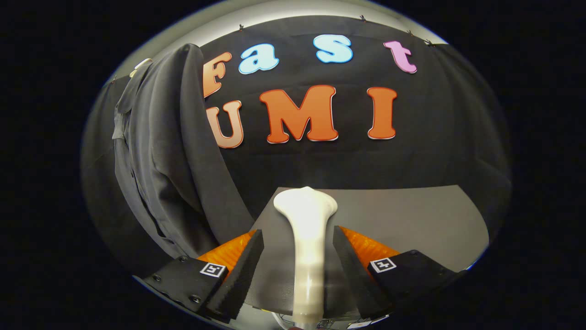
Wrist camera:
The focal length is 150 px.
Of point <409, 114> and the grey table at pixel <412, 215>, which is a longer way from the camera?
Point <409, 114>, it's more distant.
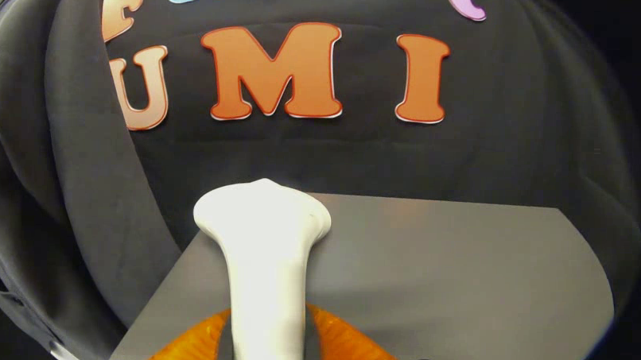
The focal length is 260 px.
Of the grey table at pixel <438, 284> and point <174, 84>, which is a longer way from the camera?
Point <174, 84>, it's more distant.
